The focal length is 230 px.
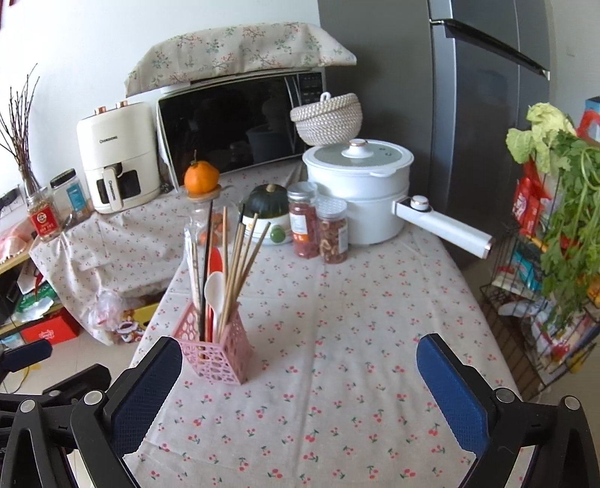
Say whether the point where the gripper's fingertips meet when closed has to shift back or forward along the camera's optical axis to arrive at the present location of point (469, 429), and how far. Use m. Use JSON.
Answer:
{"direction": "back", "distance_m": 0.068}

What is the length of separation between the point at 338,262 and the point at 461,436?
50.1 centimetres

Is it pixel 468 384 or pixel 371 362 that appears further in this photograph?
pixel 371 362

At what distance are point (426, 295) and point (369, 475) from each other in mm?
325

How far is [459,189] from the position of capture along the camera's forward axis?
68.5 cm

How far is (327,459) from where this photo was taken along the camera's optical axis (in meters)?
0.259

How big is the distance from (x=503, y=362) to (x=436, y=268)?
0.801 ft

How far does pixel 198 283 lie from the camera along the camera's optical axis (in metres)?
0.355

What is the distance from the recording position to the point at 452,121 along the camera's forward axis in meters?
0.556

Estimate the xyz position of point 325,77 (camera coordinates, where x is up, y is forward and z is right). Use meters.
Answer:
(0.558, 0.758, 0.078)

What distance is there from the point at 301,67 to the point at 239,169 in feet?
1.117

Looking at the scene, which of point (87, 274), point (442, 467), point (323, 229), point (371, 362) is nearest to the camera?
point (442, 467)

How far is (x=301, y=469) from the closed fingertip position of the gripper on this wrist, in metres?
0.247

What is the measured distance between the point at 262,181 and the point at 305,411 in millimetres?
664

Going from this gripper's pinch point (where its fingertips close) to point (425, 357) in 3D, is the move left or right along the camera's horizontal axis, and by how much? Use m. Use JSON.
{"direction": "right", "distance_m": 0.050}

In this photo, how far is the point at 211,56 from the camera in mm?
519

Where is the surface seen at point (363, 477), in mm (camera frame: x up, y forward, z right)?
(-254, 231, 70)

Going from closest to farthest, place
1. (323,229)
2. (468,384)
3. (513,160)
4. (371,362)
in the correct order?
(468,384) → (371,362) → (323,229) → (513,160)

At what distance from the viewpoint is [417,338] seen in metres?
0.392

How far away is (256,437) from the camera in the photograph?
28.9 cm

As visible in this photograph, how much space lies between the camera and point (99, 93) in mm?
647

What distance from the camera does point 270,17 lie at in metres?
0.762

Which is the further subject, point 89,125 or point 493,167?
point 493,167

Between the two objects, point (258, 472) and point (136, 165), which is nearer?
point (258, 472)

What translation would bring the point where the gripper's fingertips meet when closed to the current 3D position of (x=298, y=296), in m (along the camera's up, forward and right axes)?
(-0.042, 0.368, -0.006)

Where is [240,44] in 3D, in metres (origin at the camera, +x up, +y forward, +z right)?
(0.508, 0.527, -0.148)

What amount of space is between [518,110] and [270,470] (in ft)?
3.949
